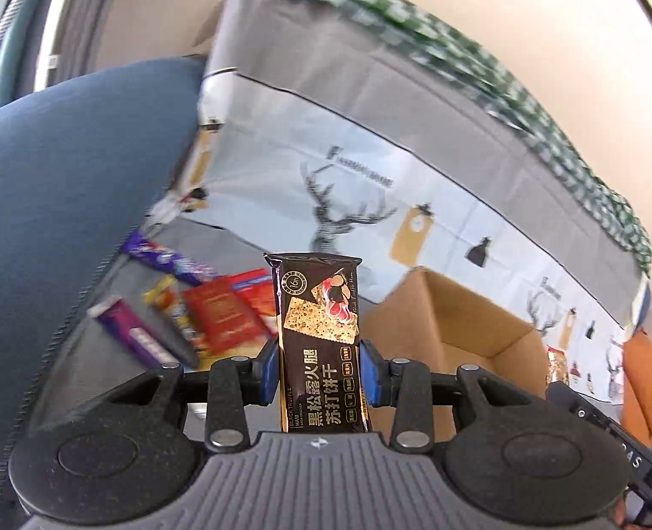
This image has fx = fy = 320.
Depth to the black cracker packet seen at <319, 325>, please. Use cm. Maybe 14.6 cm.
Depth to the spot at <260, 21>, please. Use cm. Maybe 39.9 cm.
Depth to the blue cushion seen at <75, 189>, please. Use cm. Maybe 18.0 cm.
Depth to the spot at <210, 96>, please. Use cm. Maybe 39.4 cm.
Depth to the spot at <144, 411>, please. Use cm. Maybe 6.3 cm.
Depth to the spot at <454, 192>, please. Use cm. Maybe 58.9 cm.
